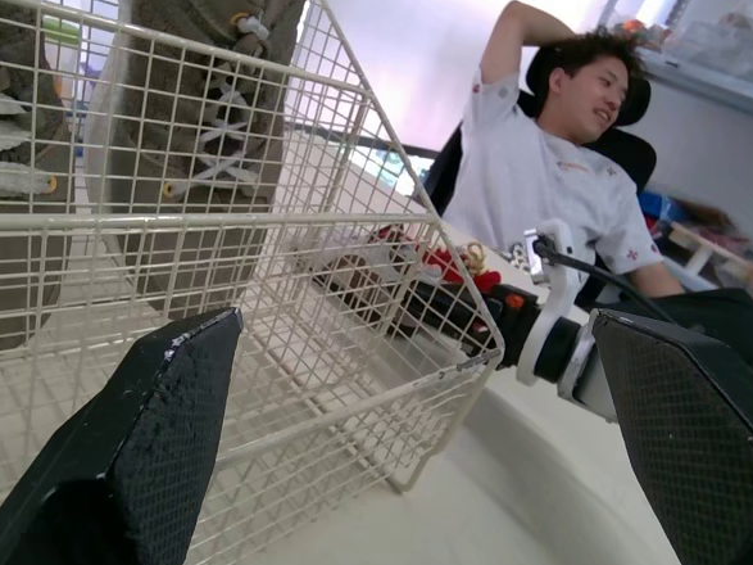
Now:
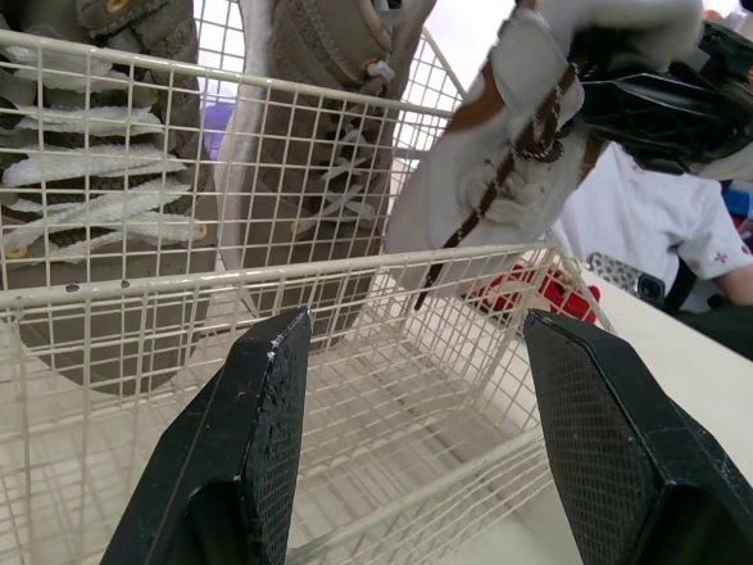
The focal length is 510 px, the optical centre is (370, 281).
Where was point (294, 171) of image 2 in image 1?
[161, 127]
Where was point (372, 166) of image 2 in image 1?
[249, 129]
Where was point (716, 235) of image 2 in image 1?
[629, 233]
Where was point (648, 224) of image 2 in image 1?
[569, 218]
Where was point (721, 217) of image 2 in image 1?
[635, 216]
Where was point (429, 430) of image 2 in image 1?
[313, 403]
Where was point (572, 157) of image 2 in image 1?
moved
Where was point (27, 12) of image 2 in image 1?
out of view
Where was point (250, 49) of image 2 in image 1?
out of view
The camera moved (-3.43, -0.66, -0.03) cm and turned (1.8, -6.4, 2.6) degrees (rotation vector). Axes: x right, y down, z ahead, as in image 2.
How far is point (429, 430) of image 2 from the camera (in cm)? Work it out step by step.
Match in image 1: (313, 403)
Lens distortion: small
Corrected for the turn = (313, 403) rotated by (-1.8, 6.4, -2.6) degrees = (376, 421)
Parallax in x = 376 - 429 = -53 px
Pixels from centre = 376 - 370 = 6 px
Depth = (focal length * move right - pixels from centre * move ahead) / parallax = (510 * (-3.43) - 6 * (-0.03)) / (-53) = (-1749.3 - (-0.18)) / (-53) = -1749.12 / (-53) = 33.0 cm
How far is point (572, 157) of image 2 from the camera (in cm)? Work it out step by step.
Match in image 1: it moved, so can't triangulate
Depth by eye: about 21.2 cm
